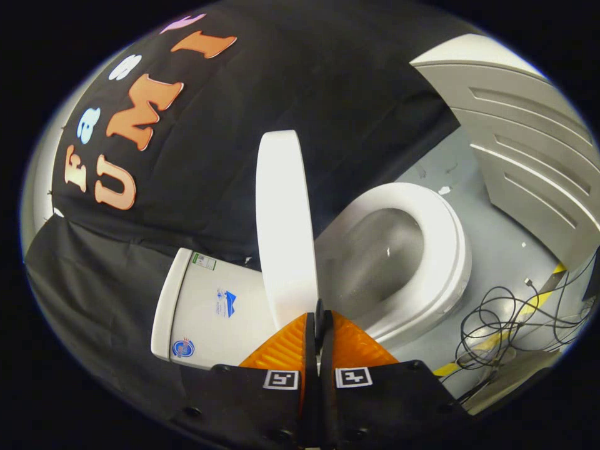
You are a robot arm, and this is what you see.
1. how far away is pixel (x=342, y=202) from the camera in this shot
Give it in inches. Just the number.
45.6
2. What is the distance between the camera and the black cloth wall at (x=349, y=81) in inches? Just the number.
26.0
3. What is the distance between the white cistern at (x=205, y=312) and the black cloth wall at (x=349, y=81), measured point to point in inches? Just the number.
42.4
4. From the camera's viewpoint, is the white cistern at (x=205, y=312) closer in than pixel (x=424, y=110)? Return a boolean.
True
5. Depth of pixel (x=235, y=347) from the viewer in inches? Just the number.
14.3
